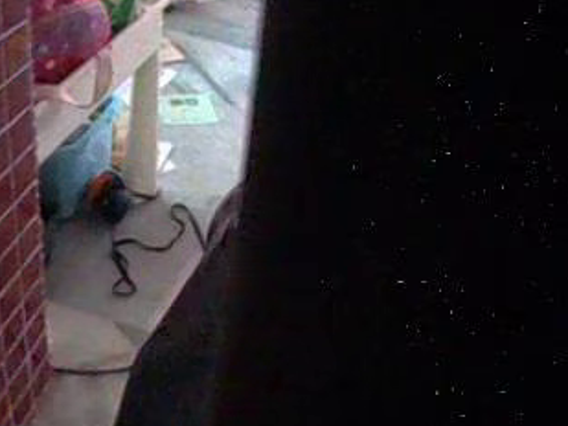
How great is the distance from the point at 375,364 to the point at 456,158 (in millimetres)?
18

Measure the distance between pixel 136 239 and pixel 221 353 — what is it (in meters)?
1.286

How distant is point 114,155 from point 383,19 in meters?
1.390

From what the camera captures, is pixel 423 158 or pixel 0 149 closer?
pixel 423 158

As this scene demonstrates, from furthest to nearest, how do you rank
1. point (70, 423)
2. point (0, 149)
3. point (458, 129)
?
point (70, 423), point (0, 149), point (458, 129)

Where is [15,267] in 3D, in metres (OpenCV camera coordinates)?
(-0.299, 0.059, 0.849)

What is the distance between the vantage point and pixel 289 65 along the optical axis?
0.052 meters

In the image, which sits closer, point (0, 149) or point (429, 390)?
point (429, 390)

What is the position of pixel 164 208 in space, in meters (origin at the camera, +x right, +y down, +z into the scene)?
(-0.219, -0.011, 1.394)

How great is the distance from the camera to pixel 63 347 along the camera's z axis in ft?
3.676

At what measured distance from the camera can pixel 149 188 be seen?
1396 mm

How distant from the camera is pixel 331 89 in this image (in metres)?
0.052

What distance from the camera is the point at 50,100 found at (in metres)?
0.910

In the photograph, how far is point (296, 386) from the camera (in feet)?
0.203

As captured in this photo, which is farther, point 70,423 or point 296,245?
point 70,423

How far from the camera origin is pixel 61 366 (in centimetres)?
109.8

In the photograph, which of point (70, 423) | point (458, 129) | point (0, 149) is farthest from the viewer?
point (70, 423)

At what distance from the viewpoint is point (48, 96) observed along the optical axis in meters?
0.908

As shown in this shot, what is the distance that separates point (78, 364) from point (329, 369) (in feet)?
3.623

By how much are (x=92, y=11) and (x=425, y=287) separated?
991 mm

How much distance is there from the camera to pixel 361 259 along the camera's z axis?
0.057 metres

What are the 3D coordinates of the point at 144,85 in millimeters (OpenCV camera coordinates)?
(-235, -218, 1261)
